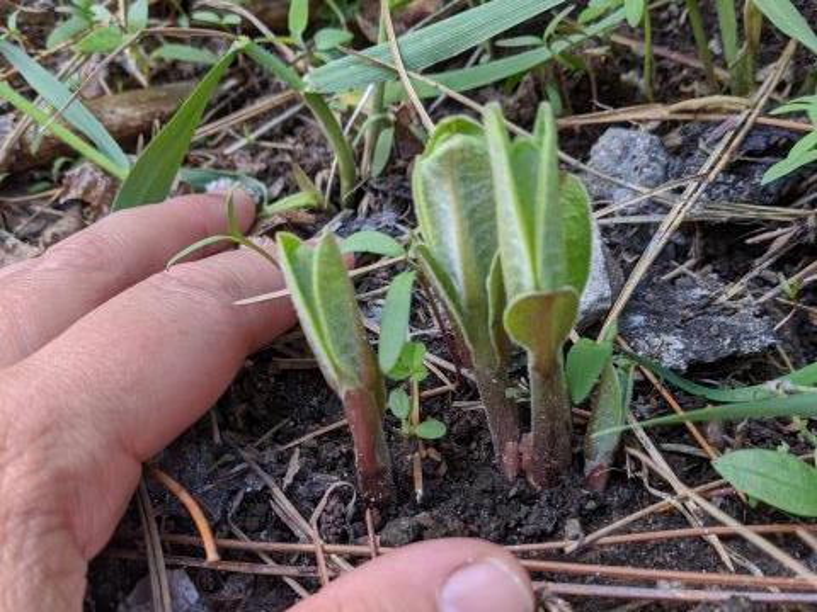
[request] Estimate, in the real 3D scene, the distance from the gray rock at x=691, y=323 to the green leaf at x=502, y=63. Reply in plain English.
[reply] approx 89mm
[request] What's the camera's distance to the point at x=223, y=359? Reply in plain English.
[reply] 331mm.
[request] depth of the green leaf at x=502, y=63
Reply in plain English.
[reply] Roughly 381mm from the viewpoint.
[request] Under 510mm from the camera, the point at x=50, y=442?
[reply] Yes.
